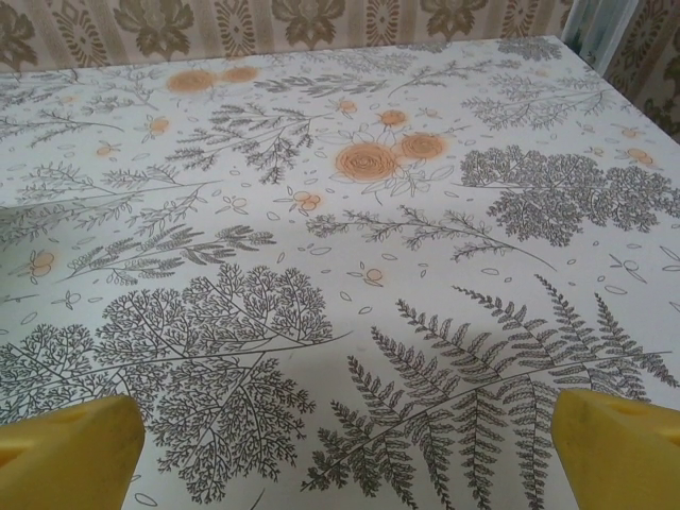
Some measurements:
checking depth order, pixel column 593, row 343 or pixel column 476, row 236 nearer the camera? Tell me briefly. pixel column 593, row 343
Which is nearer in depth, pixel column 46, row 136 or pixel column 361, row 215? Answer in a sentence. Pretty sure it's pixel column 361, row 215.
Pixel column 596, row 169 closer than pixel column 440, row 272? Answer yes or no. No.
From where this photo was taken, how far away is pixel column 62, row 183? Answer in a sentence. Pixel column 62, row 183 sits about 0.261 meters away.
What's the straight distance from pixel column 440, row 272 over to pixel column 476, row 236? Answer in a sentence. My estimate is 0.034 meters.
